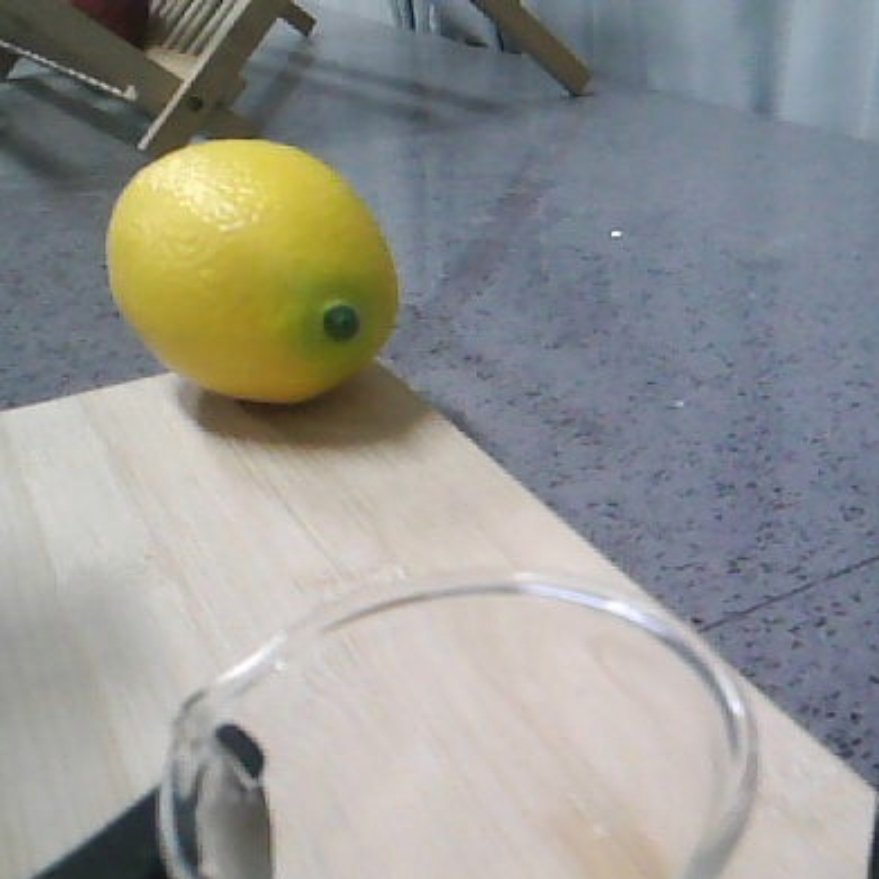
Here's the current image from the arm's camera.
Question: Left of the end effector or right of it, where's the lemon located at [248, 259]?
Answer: left

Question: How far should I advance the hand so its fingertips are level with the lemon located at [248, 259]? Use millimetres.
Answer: 158 mm

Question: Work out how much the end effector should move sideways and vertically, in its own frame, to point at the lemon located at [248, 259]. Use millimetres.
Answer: left by 74 mm, then up by 37 mm

